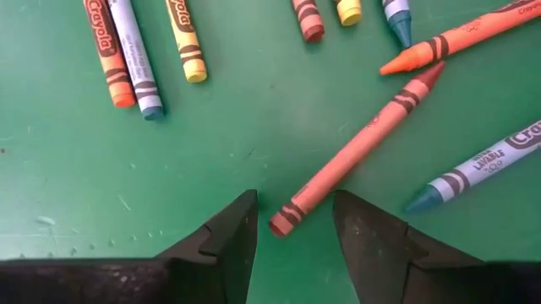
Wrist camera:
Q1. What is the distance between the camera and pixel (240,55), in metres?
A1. 0.110

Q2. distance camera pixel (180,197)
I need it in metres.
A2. 0.108

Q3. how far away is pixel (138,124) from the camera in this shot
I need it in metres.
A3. 0.112

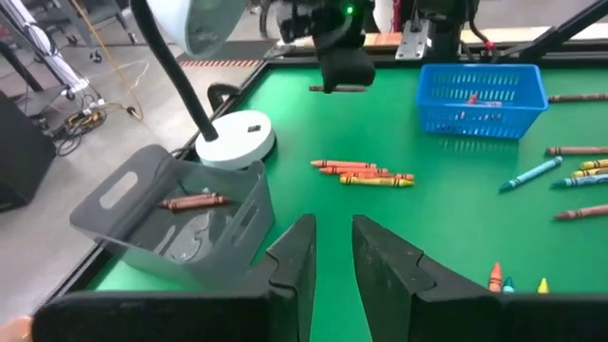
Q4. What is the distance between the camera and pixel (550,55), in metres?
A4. 0.507

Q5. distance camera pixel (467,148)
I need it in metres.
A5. 0.412

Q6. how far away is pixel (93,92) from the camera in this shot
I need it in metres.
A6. 2.863

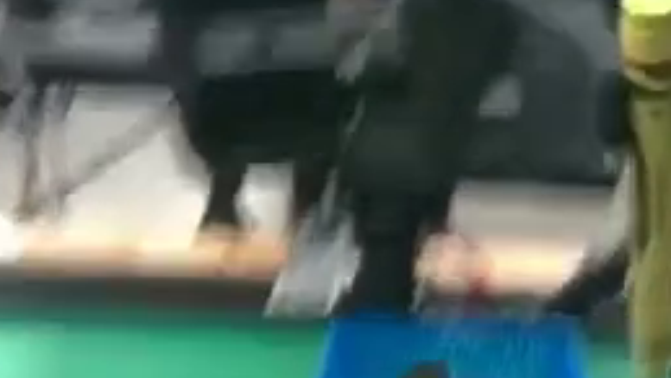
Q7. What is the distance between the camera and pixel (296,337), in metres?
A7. 0.629

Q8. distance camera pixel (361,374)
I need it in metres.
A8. 0.535

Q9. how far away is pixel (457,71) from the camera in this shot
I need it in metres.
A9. 0.182

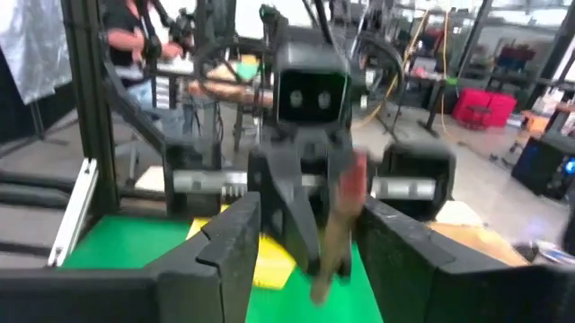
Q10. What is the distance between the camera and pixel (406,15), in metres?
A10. 3.648

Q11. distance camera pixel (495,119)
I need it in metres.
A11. 4.379

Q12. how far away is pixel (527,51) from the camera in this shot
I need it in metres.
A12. 4.151

